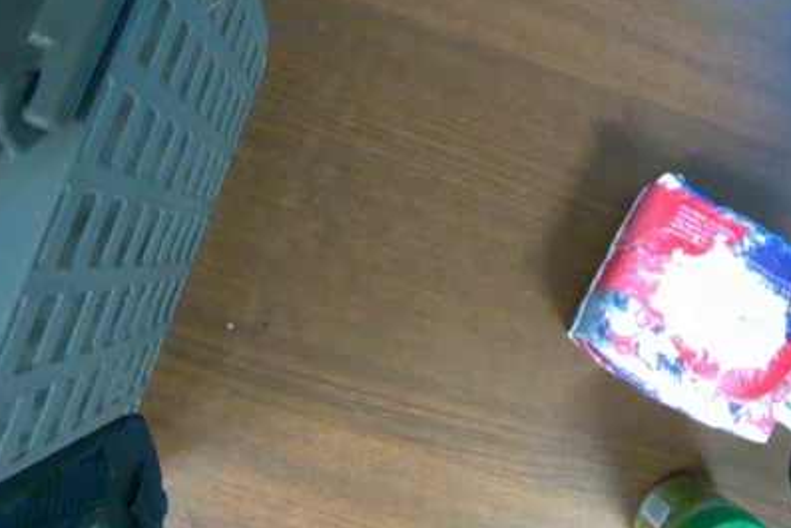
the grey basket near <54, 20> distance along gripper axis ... 4.0 inches
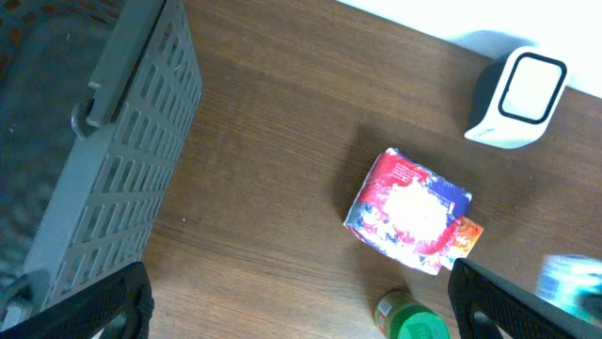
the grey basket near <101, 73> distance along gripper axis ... 4.0 inches
